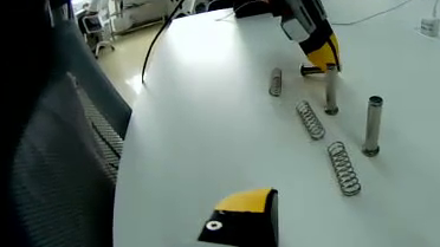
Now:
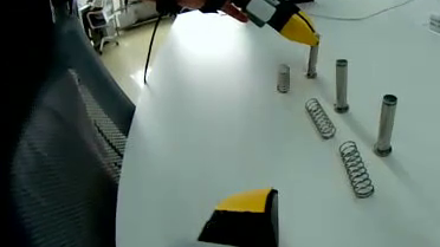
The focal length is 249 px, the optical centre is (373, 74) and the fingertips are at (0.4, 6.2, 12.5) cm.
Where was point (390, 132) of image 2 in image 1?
[378, 133]
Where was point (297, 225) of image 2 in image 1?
[293, 224]
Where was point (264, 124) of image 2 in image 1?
[257, 126]
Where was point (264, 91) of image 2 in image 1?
[257, 94]
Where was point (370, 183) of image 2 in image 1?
[357, 182]
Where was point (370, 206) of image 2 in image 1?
[358, 204]
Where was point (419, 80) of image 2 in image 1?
[411, 83]
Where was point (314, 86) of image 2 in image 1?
[305, 90]
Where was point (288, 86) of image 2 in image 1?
[280, 89]
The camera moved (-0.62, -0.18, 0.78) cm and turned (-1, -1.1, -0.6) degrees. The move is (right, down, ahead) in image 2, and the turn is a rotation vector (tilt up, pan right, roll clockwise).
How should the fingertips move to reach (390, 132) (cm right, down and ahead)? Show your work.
Match in image 1: (378, 133)
Lens distortion: small
Without the rotation = (378, 133) rotated by (1, 1.1, 0.6) degrees = (382, 129)
Shift in x = 382 - 390 = -8 px, too small to triangulate
Depth ≈ 20.6 cm
Right of the camera = (x - centre x) * depth / focal length = (390 - 373) * 20.6 / 249 = 1.4 cm
Down from the camera = (y - centre y) * depth / focal length = (132 - 74) * 20.6 / 249 = 4.8 cm
Offset = (right, down, depth) - fingertips = (1.4, 4.8, 20.6) - (0.4, 6.2, 12.5) = (1.0, -1.4, 8.1) cm
Would the fingertips close on that exact spot? no
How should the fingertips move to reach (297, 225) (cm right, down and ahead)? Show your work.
Match in image 1: (293, 224)
Lens distortion: too large to triangulate
Depth ≈ 14.4 cm
Right of the camera ≈ -5.3 cm
Down from the camera ≈ 10.4 cm
Offset = (right, down, depth) - fingertips = (-5.3, 10.4, 14.4) - (0.4, 6.2, 12.5) = (-5.7, 4.2, 1.9) cm
Would the fingertips close on that exact spot? no
